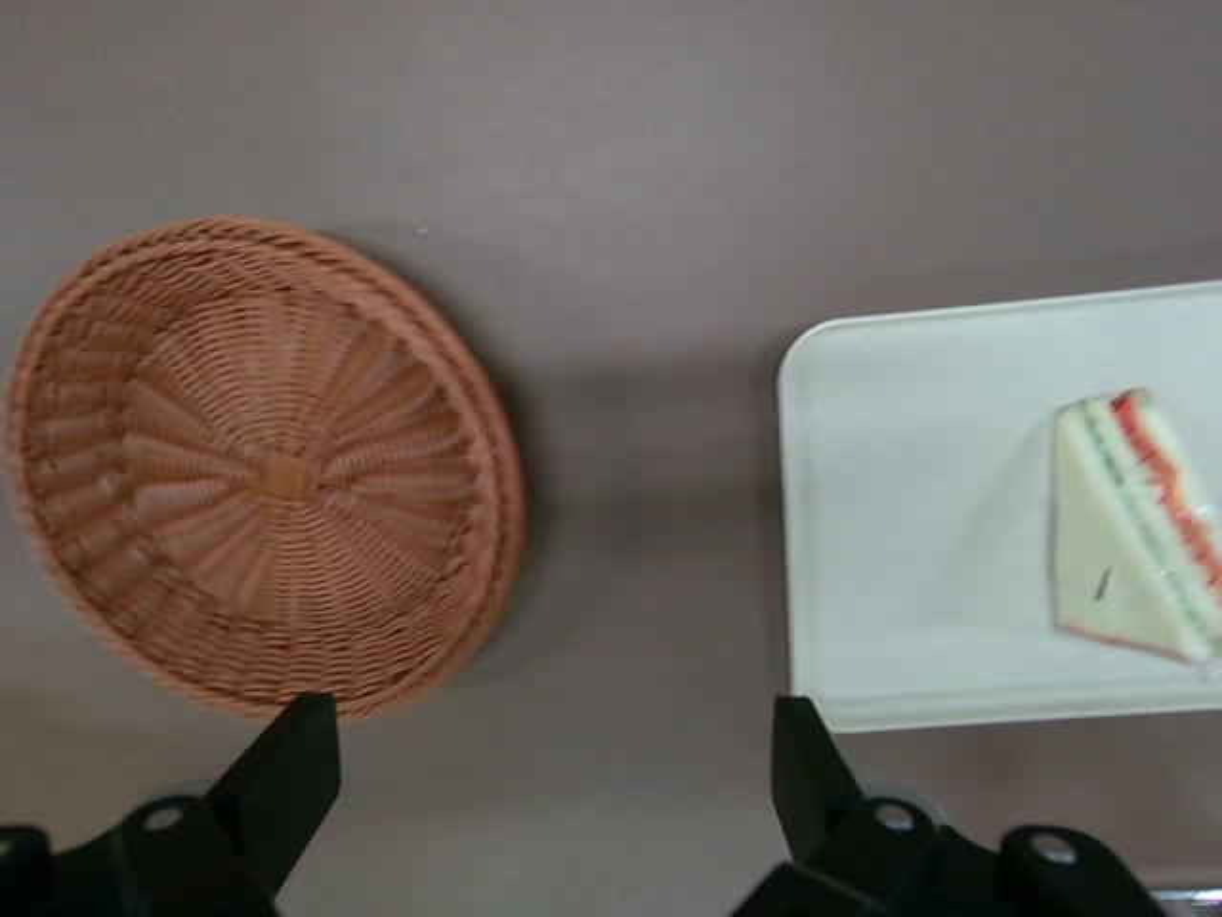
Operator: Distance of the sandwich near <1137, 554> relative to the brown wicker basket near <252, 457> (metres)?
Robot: 0.504
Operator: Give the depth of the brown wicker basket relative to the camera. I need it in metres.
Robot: 0.444
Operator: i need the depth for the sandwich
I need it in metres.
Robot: 0.395
